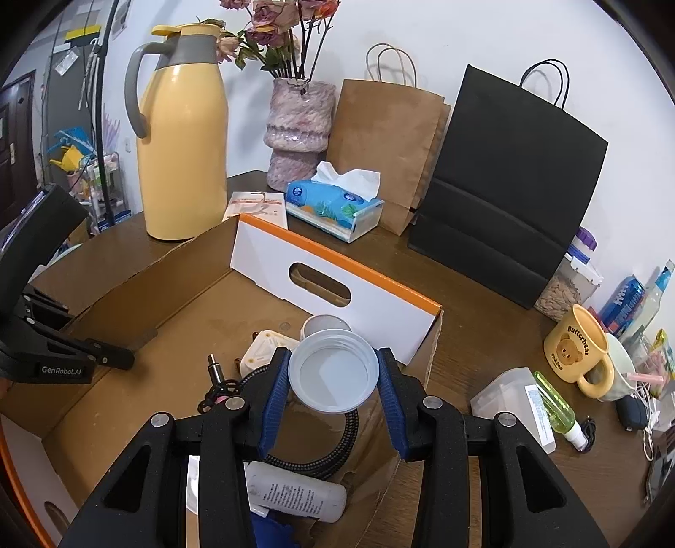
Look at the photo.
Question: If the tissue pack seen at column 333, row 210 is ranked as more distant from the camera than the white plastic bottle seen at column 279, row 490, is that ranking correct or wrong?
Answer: Correct

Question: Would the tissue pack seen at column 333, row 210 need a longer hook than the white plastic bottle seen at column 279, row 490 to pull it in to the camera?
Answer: Yes

